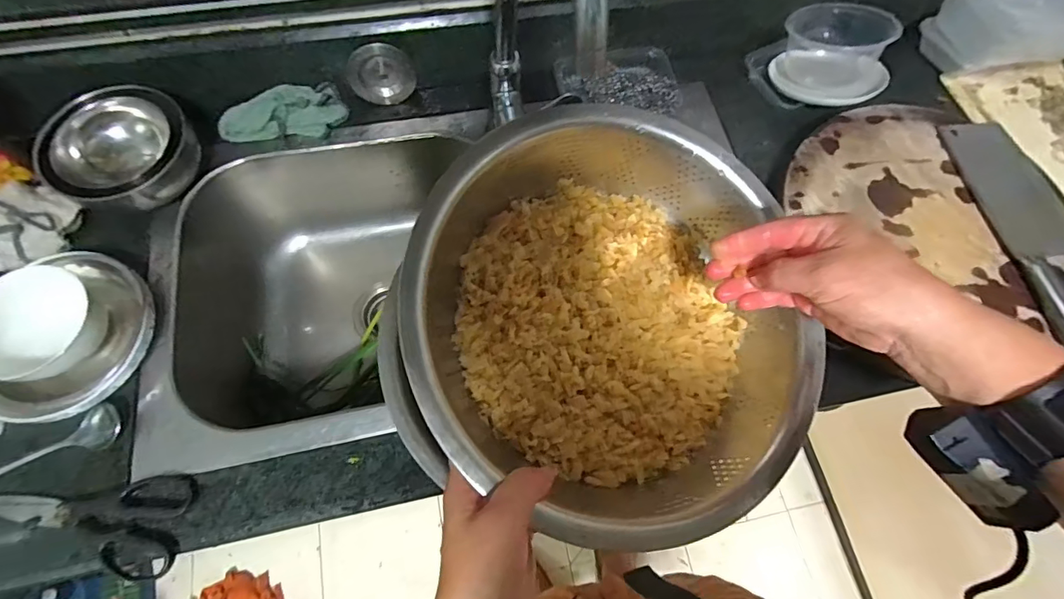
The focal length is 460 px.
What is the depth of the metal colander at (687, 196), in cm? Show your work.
Opposite edges: (603, 105), (603, 550)
Actual span ≈ 35.6 cm
Span in the image = 550 - 105 = 445 px
Depth = focal length · actual span / span in the image = 460 · 35.6 / 445 = 36.8 cm
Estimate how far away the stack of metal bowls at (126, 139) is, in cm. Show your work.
Opposite edges: (31, 149), (202, 149)
Actual span ≈ 20.0 cm
Span in the image = 202 - 31 = 171 px
Depth = focal length · actual span / span in the image = 460 · 20.0 / 171 = 53.8 cm
